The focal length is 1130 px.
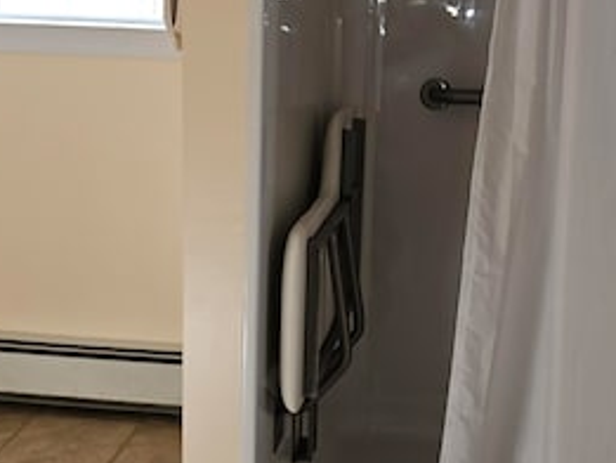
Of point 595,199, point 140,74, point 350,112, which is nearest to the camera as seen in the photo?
point 595,199

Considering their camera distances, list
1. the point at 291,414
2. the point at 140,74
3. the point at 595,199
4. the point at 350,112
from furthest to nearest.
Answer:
the point at 140,74, the point at 350,112, the point at 291,414, the point at 595,199

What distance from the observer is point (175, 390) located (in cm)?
299

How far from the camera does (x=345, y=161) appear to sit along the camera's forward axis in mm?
2037

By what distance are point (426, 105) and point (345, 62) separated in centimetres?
24

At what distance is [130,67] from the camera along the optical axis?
2.89 meters

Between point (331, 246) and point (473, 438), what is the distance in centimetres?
49

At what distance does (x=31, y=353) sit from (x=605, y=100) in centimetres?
209

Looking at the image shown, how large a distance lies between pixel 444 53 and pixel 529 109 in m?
0.97

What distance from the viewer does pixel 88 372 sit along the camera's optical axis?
3.03 m

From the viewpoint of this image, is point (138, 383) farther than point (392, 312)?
Yes

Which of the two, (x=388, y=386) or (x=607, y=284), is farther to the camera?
(x=388, y=386)

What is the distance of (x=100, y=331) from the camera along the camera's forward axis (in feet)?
10.1

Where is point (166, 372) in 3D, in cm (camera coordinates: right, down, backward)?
(-38, 37, -300)

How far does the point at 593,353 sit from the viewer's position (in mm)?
1375

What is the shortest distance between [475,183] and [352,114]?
0.79 metres

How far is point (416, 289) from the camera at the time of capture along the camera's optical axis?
2.46m

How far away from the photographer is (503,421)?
153 cm

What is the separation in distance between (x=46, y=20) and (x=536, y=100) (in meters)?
1.83

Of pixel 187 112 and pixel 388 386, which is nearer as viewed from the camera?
pixel 187 112

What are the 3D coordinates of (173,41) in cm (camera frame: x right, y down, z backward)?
(-33, -47, -277)

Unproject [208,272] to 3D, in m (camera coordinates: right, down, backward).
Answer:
(-0.17, 0.07, -1.90)

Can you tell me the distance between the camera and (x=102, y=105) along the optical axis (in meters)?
2.93
